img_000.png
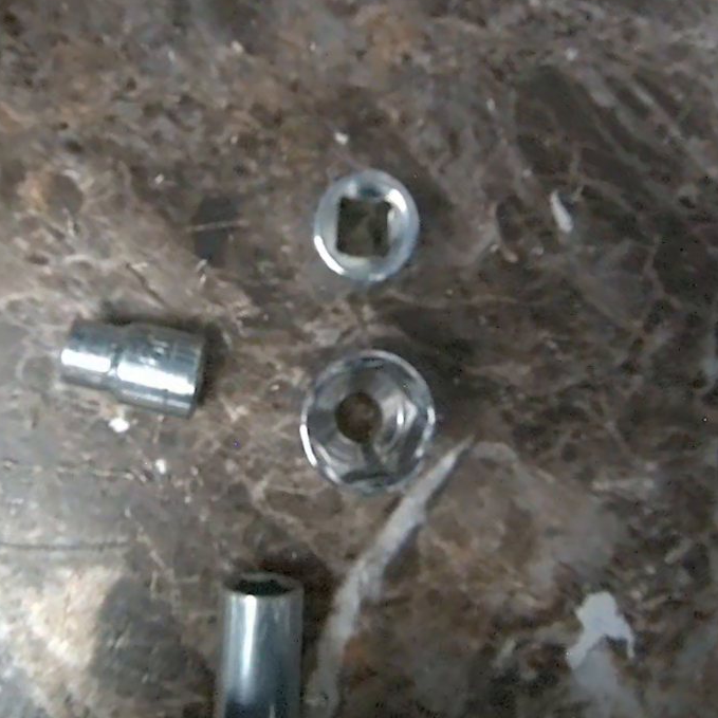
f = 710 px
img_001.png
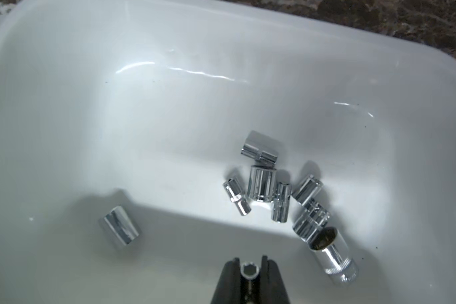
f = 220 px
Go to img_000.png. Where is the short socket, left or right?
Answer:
left
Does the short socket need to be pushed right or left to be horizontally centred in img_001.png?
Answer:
left
